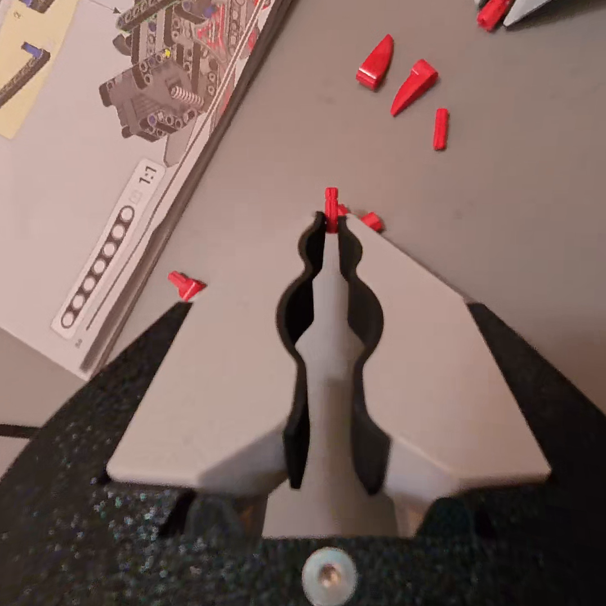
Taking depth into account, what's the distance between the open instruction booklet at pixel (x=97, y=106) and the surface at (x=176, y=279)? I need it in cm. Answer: Approx. 8.6 cm.
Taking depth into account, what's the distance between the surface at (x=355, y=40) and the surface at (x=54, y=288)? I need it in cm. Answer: Approx. 16.1 cm.
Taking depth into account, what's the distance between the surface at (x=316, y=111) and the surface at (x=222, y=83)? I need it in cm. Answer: Approx. 4.1 cm.
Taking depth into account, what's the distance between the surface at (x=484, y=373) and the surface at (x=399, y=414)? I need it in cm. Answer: Approx. 1.9 cm.
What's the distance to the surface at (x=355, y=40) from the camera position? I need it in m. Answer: Approx. 0.176 m.
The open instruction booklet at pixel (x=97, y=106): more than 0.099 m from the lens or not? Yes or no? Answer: Yes.
